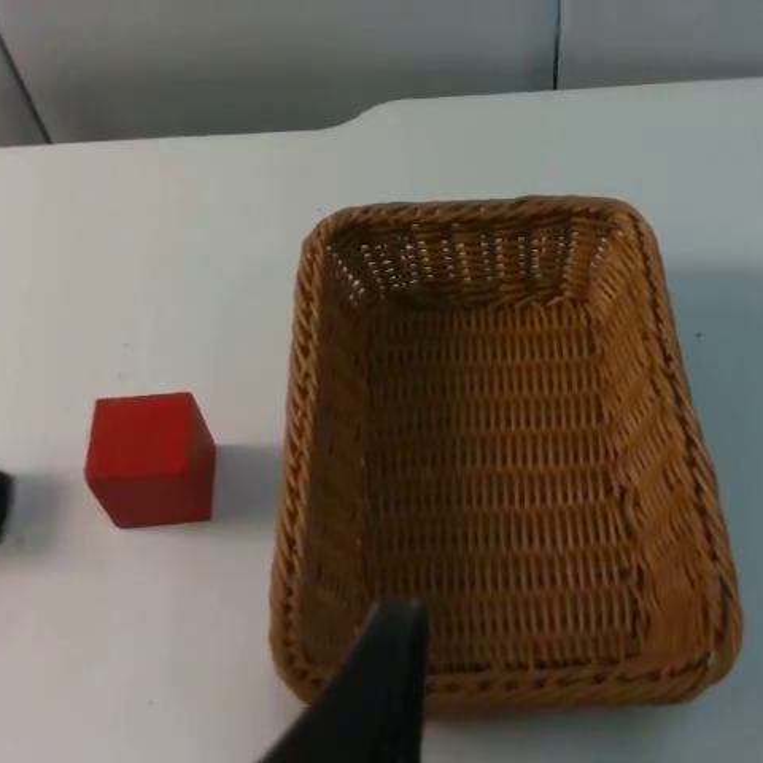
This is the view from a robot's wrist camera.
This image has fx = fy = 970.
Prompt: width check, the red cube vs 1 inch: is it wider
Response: yes

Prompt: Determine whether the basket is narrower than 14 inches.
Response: yes

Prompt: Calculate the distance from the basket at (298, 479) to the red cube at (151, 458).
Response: 3.1 inches

